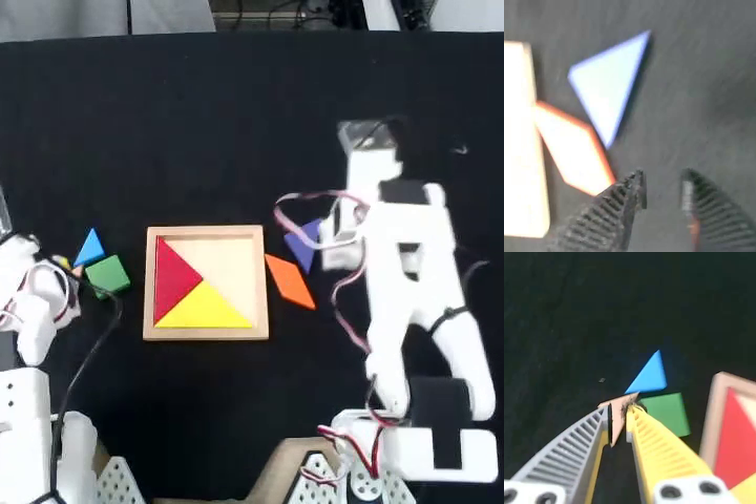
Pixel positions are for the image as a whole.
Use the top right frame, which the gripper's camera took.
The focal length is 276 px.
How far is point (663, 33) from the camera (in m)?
0.143
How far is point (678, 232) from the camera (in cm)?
18.1
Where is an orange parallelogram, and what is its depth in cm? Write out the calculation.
Position in the image: (573, 153)
Edge pixels: (551, 156), (595, 133)
Span in pixels = sqrt((595 - 551)^2 + (156 - 133)^2) = 50 px
Physical span: about 3.1 cm
Distance = focal length * physical span / span in pixels = 276 * 3.1 / 50 = 17.1 cm
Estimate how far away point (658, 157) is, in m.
0.165
